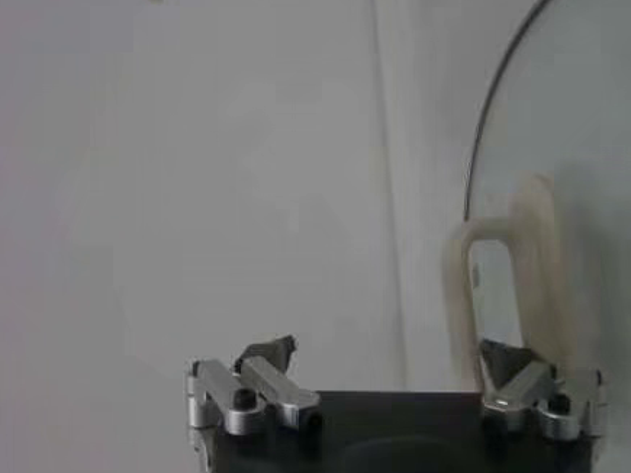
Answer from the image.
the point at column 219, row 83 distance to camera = 53.6 centimetres.
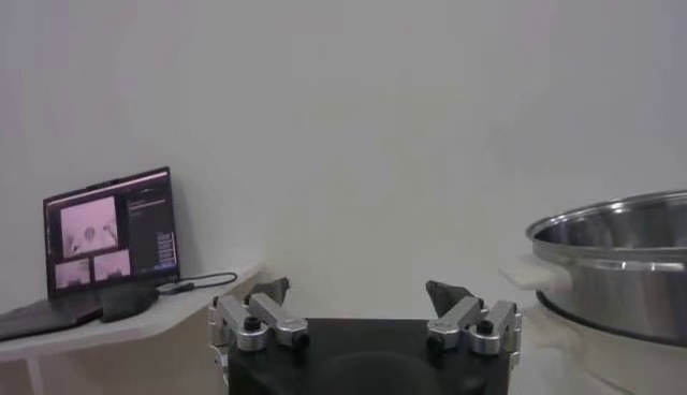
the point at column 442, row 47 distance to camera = 69.8 centimetres.
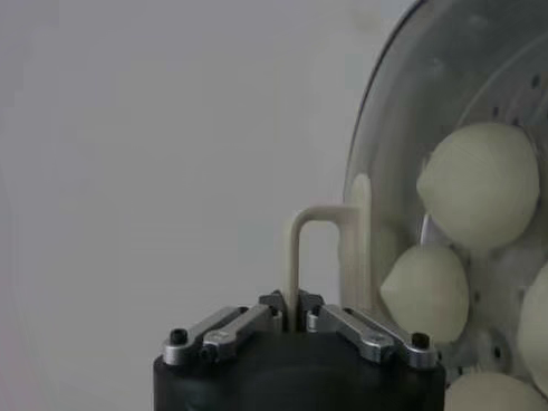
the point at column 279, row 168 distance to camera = 51.2 centimetres.
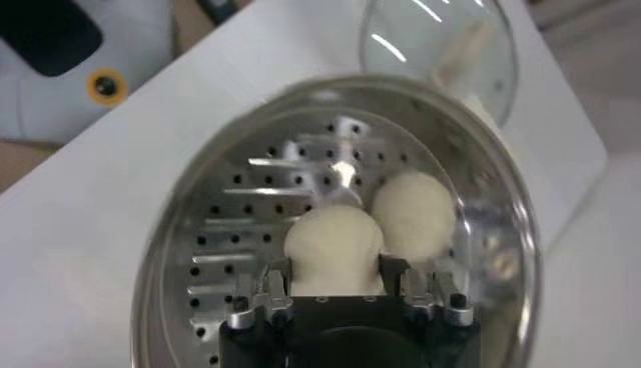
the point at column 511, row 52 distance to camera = 54.2 centimetres.
